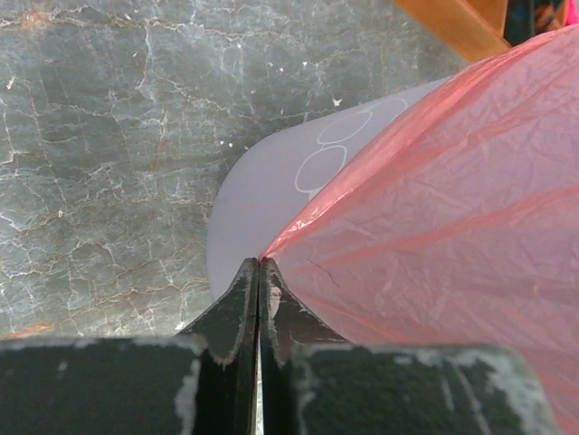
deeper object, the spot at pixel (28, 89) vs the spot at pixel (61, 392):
The spot at pixel (28, 89).
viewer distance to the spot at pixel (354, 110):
21.4cm.
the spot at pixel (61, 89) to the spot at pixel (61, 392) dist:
22.7cm.
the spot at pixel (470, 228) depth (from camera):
18.3cm.
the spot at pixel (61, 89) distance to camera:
20.9cm.
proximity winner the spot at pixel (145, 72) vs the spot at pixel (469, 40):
The spot at pixel (145, 72).
